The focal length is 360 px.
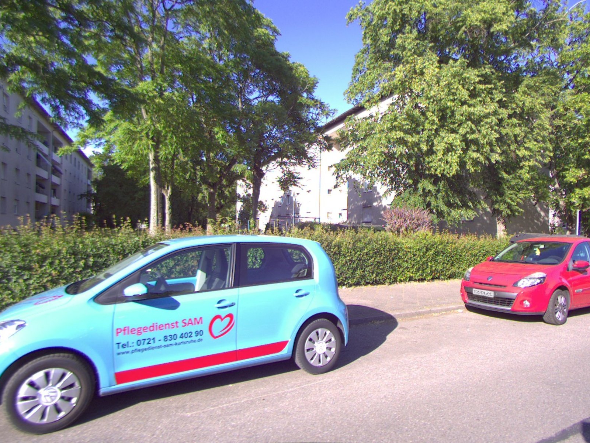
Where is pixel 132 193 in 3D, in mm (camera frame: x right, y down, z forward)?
(-16402, -2659, 37719)

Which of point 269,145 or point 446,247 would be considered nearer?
point 446,247

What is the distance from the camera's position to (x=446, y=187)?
1703cm

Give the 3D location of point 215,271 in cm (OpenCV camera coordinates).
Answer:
(-98, 60, 457)

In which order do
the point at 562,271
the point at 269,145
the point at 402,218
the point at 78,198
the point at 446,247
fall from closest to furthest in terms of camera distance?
the point at 562,271, the point at 446,247, the point at 402,218, the point at 269,145, the point at 78,198

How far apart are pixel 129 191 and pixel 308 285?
3913 centimetres

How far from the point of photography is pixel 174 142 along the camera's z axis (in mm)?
15717

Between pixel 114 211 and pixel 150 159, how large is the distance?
2497 centimetres

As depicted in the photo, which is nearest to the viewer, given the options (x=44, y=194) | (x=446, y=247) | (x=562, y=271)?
(x=562, y=271)

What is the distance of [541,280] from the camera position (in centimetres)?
604

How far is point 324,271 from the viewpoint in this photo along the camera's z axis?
4.12m

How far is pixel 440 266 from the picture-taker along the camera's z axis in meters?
10.8

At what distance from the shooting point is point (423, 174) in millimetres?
17638

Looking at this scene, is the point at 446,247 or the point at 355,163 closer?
the point at 446,247

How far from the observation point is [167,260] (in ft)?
11.3

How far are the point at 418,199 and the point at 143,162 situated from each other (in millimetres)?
13520

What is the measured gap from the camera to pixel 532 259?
26.2 ft

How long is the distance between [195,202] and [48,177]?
2057cm

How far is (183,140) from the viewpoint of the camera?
16.3 meters

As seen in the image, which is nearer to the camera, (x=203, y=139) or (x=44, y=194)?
(x=203, y=139)

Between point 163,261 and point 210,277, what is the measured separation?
1384mm

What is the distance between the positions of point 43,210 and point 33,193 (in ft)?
20.6

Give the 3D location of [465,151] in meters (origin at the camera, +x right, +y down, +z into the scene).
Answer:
(7.79, -3.04, 16.20)
